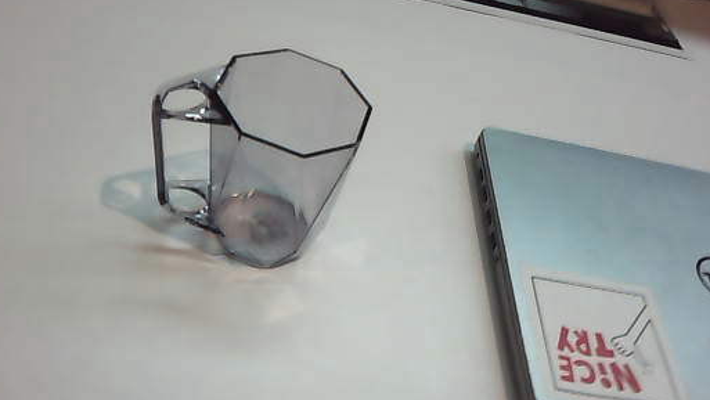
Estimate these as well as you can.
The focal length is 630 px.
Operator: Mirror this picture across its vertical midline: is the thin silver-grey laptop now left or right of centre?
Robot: left
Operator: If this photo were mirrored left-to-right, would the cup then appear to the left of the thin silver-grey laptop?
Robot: no
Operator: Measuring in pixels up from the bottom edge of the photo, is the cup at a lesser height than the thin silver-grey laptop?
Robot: no
